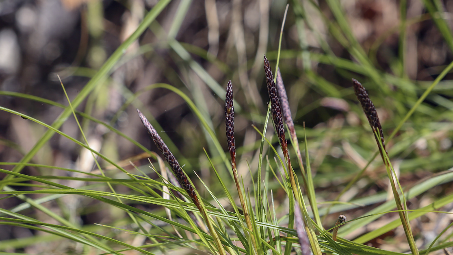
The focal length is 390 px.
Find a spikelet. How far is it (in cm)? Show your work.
Position in the image: (274, 105)
Opposite edges: (264, 55), (286, 158)
Size in pixels = √((286 - 264)² + (158 - 55)²) = 105 px
Physical size ≈ 1.9 cm
Distance from the camera = focal length · physical size / size in pixels = 390 · 1.9 / 105 = 7.1 cm
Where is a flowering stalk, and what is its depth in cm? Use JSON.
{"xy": [399, 206], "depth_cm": 7.9}
